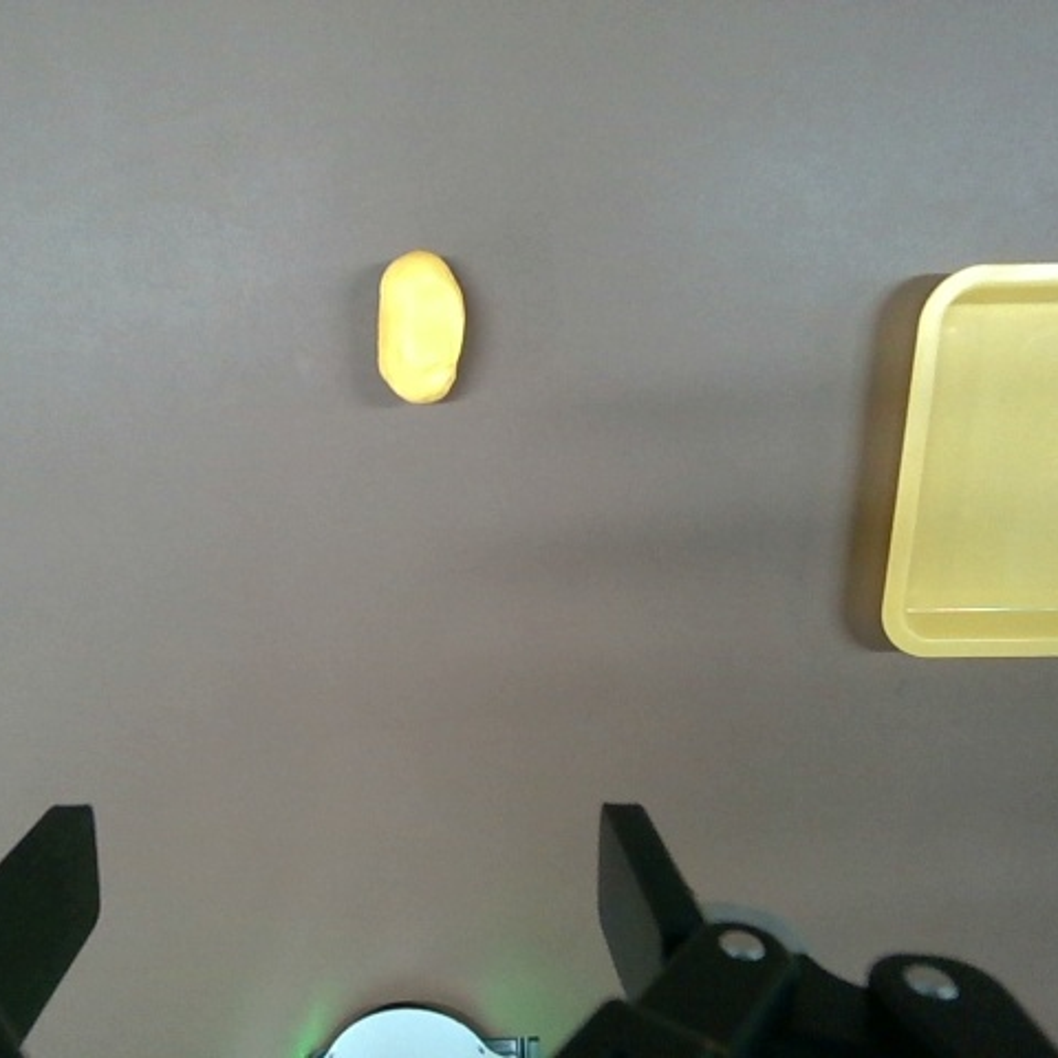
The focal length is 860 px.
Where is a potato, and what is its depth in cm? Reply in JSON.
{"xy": [422, 329], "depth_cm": 51.4}
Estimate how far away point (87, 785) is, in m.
0.662
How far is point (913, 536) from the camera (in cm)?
57.7
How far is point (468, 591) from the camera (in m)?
0.612
